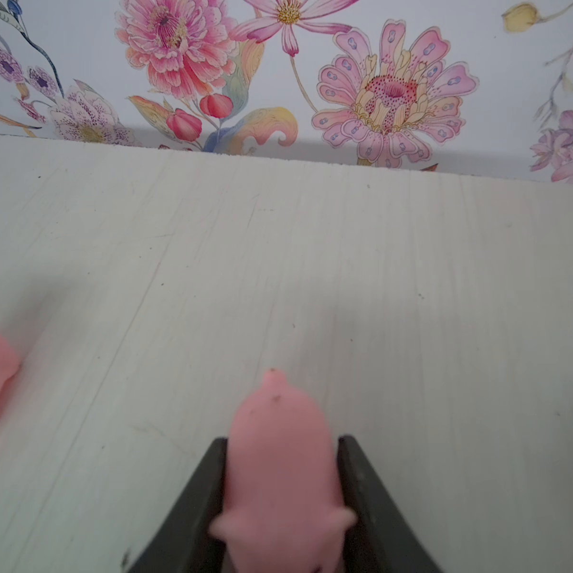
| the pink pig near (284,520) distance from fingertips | 0.03 m. |
